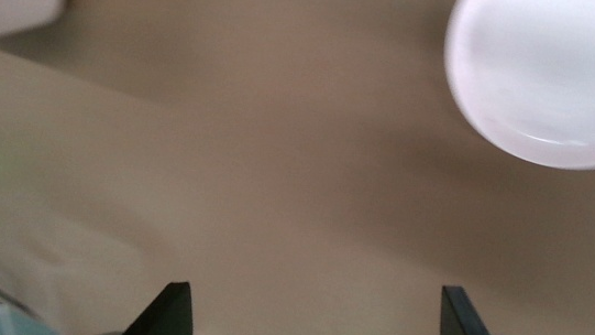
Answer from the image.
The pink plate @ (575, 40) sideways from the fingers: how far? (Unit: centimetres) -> 18.3 centimetres right to line up with the pink plate @ (575, 40).
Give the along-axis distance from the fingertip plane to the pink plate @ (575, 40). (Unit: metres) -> 0.165 metres.
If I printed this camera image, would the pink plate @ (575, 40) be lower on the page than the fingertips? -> No.
